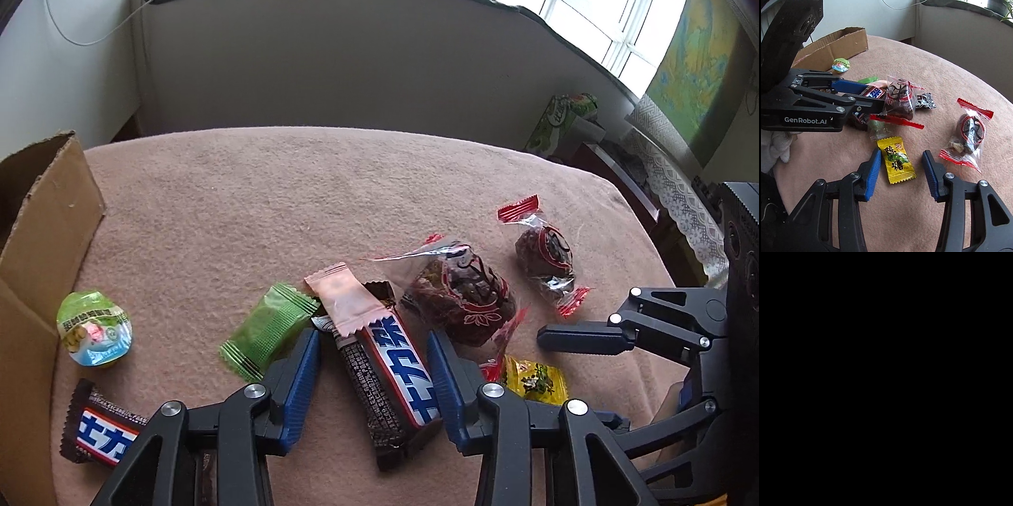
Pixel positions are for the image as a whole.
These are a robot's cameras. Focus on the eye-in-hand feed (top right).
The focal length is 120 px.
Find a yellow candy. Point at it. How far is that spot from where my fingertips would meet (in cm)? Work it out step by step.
Where the fingertips would meet: pixel (901, 155), depth ≈ 12.9 cm
Yellow candy: pixel (897, 160), depth ≈ 11.2 cm
Ahead = object depth − fingertip depth = 11.2 − 12.9 = -1.7 cm
Right of the fingertips ≈ -0.4 cm
Down from the fingertips ≈ 0.1 cm
Total distance = √(ahead² + right² + down²) = √((-1.7)² + (-0.4)² + 0.1²) = 1.7 cm
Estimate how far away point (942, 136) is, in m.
0.133
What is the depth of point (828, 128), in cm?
7.5
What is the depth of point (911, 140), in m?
0.132
